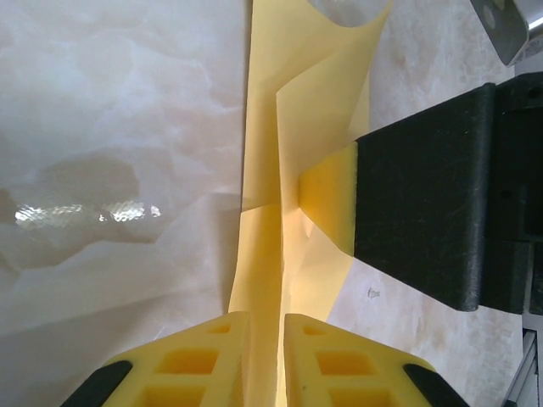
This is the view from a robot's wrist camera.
* **depth reading for point 175,130:** 107 millimetres
* **depth to point 365,133:** 186 millimetres
* **range to point 77,117:** 87 millimetres
* **point 116,275 depth:** 94 millimetres
* **distance camera to point 231,146:** 123 millimetres
* **point 365,133 to point 55,75 dist:** 149 millimetres
